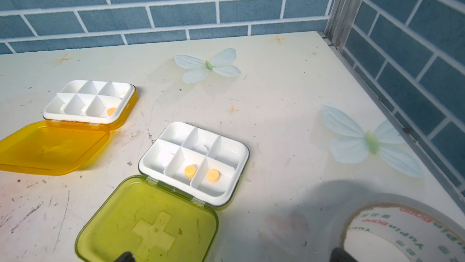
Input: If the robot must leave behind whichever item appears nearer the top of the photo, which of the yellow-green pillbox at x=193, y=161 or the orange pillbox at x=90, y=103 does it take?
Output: the yellow-green pillbox
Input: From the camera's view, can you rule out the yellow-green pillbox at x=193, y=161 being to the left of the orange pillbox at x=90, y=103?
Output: yes
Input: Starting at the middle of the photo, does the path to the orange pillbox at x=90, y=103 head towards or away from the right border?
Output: away from
